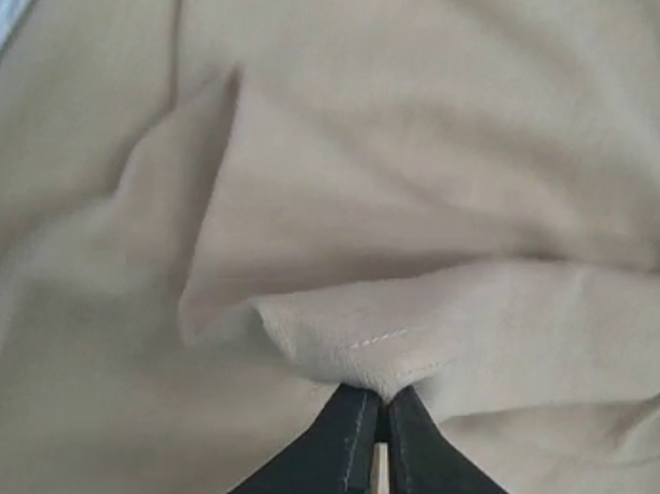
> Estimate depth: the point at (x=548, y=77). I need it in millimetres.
approx. 202 millimetres
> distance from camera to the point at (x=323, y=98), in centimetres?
approx. 18.8 centimetres
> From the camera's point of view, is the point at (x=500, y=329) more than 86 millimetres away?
yes
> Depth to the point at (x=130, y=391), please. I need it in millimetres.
approx. 178 millimetres
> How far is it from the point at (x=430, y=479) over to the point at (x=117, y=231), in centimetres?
approx. 10.7 centimetres
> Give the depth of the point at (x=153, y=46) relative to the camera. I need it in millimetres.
approx. 177 millimetres
